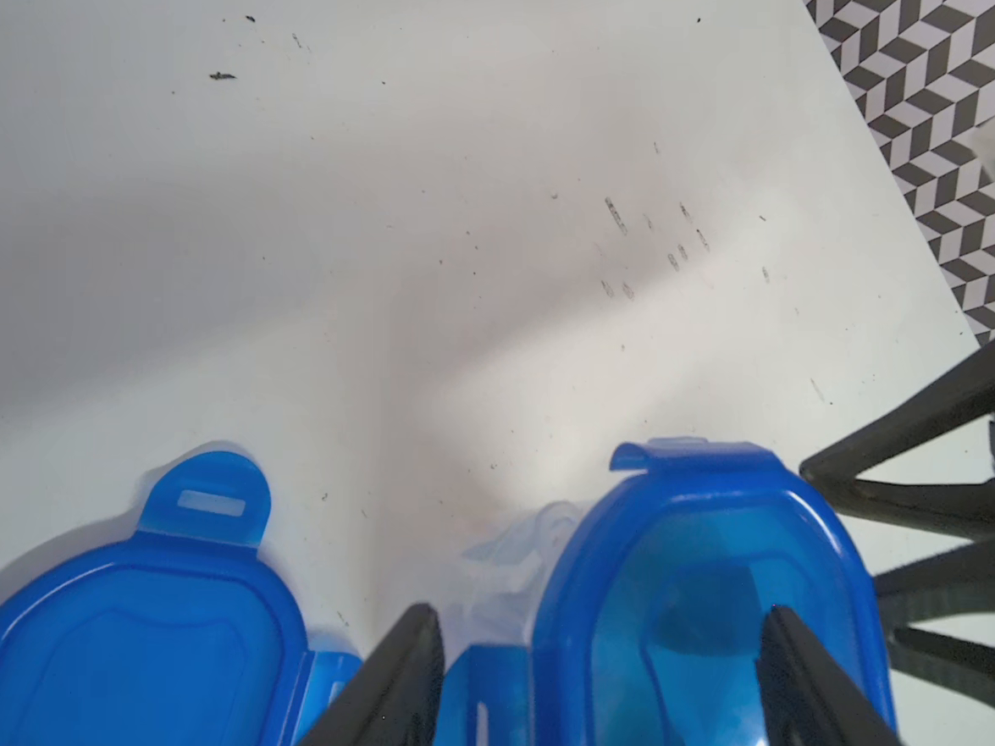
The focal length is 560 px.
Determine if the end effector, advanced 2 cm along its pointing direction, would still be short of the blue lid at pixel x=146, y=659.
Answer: yes
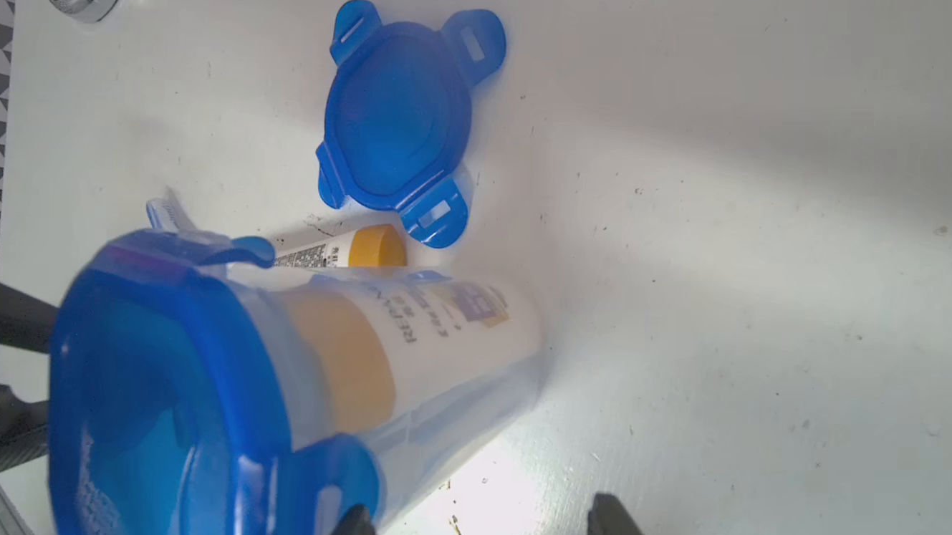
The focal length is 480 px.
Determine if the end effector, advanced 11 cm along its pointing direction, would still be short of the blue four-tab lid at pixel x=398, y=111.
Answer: yes
